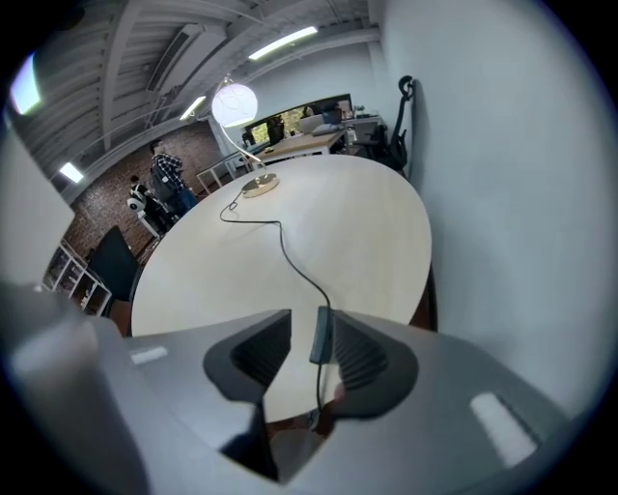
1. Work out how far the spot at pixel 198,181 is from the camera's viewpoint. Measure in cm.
Roughly 394 centimetres.
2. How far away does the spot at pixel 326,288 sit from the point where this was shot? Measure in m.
0.19 metres from the camera.
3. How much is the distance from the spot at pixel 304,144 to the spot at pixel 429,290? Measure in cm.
Roughly 132 centimetres in a straight line.
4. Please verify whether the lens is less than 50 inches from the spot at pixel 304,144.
Yes
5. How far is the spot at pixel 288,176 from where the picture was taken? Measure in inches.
The camera is 22 inches from the spot at pixel 288,176.
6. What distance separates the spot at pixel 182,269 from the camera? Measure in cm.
About 31 centimetres.
